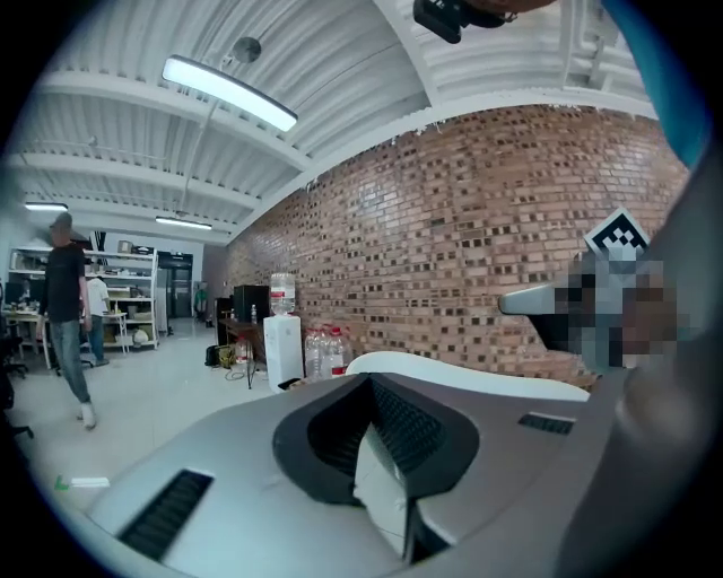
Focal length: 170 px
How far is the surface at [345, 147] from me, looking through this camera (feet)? Approx. 5.2 ft
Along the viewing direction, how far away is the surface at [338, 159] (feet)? Approx. 5.4 ft
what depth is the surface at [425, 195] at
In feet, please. Approx. 3.7 ft
